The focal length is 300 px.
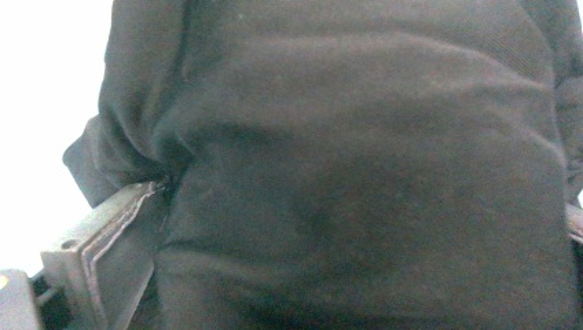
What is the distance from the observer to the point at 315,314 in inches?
2.60

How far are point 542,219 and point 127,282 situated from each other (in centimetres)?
9.3

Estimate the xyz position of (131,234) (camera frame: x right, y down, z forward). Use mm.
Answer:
(-37, 16, 68)

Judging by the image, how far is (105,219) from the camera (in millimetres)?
64

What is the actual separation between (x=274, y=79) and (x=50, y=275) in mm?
58

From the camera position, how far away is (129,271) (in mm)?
68

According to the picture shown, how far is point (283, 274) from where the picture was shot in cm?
6.7

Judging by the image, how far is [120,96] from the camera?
0.069 metres

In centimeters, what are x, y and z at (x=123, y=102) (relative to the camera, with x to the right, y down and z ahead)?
(-4.0, -1.5, 7.0)

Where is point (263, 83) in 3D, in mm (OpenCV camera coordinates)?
(-6, -18, 65)

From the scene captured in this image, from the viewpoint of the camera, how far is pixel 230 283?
68 millimetres

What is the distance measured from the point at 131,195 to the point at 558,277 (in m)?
0.097

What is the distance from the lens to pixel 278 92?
65 mm

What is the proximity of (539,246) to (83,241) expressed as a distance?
0.093 m

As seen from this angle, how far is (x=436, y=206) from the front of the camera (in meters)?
0.065

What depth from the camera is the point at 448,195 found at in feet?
0.214
